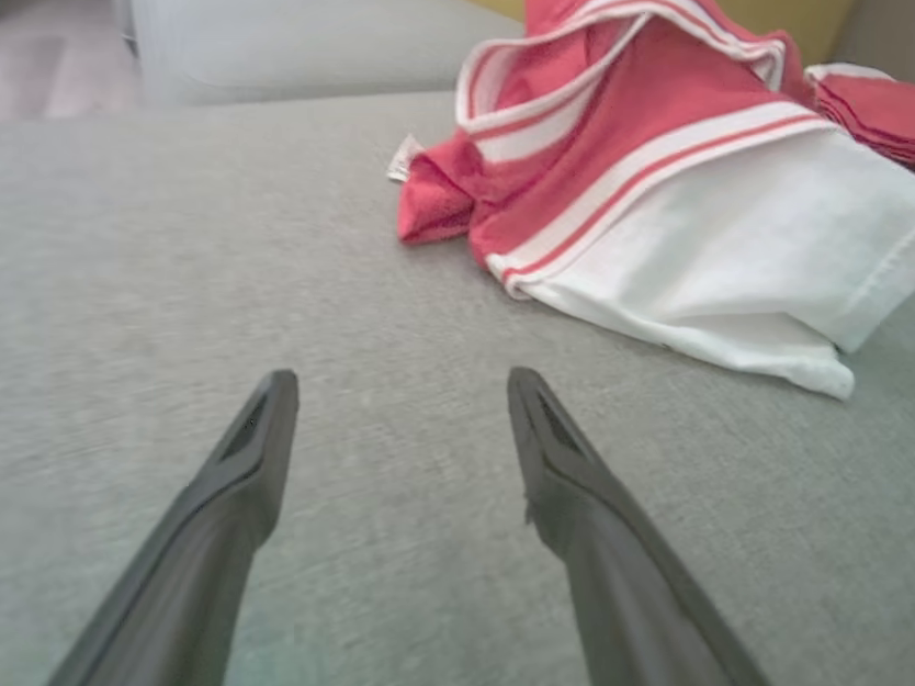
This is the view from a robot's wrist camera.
Question: How much is the width of the cloth located at (665, 202)?
Answer: 17.8 cm

Question: what depth is the cloth located at (665, 202) at
Answer: 18.9 cm

